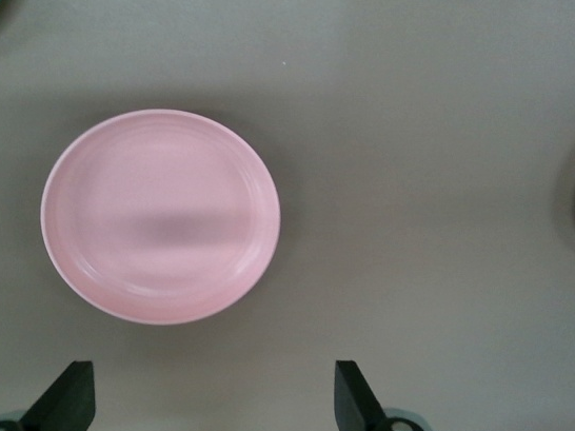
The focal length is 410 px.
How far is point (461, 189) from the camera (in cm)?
40.5
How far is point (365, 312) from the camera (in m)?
0.447
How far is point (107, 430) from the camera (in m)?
0.454
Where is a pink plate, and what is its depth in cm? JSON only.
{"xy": [160, 216], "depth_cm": 36.6}
